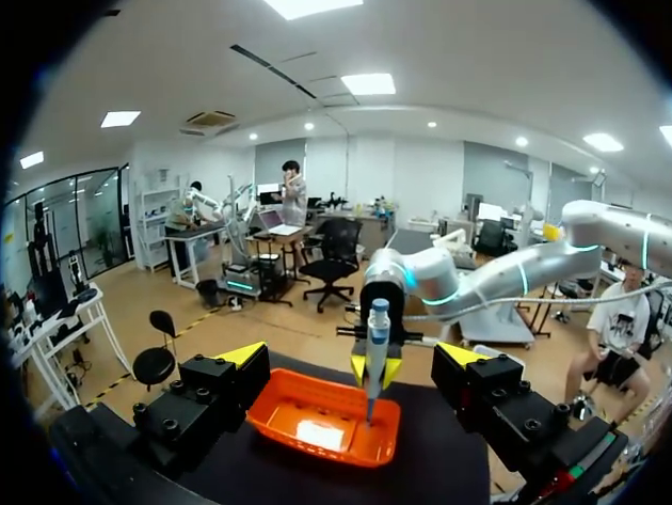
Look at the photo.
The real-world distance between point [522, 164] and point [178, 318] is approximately 267in.
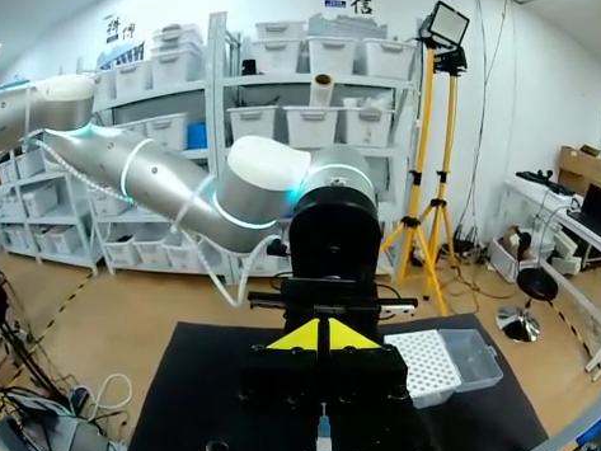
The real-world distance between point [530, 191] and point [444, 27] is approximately 54in.
